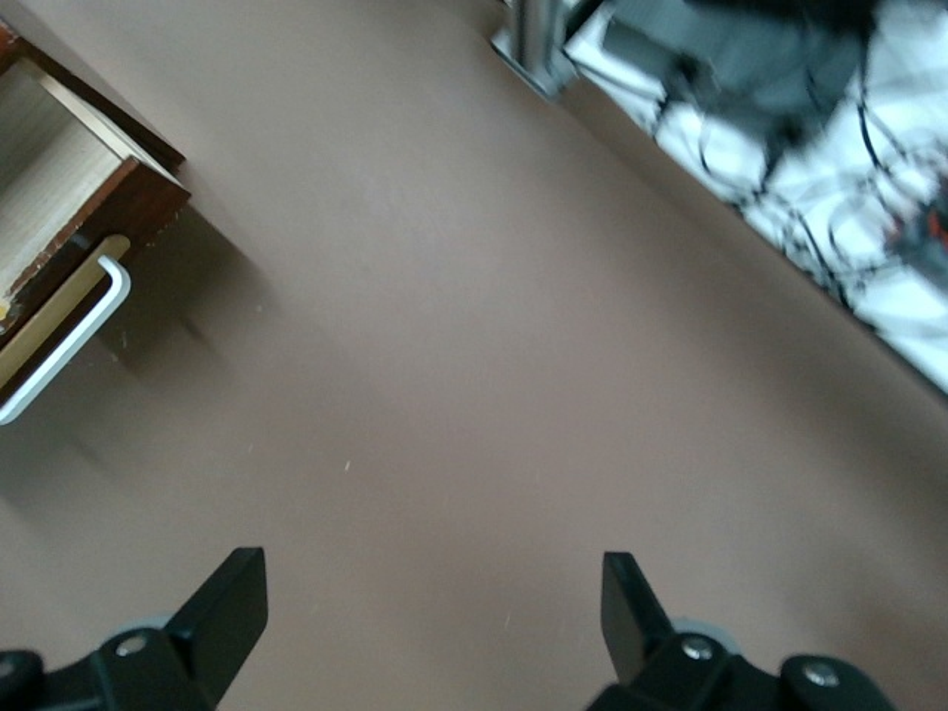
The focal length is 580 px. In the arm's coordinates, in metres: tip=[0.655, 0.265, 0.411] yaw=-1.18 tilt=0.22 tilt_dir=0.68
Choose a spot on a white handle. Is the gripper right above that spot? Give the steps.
White handle: pixel (116, 295)
Spot straight below the gripper: (491, 456)
Gap right in the image ≈ -0.288 m
Gap up in the image ≈ 0.140 m
Image right, in the arm's axes = (cos(yaw), sin(yaw)) = (cos(-1.18), sin(-1.18)) = (0.381, -0.925)
Image up, in the arm's axes = (-sin(yaw), cos(yaw)) = (0.925, 0.381)
Move = gap right * image right + gap up * image up = -0.288 * (0.381, -0.925) + 0.140 * (0.925, 0.381) = (0.020, 0.320) m
Goal = tip + move = (0.655, 0.265) + (0.020, 0.320) = (0.675, 0.585) m
Length of the move = sqrt(0.020^2 + 0.320^2) = 0.321 m
Lined up (within 0.02 m)? 0.321 >= 0.02, so no
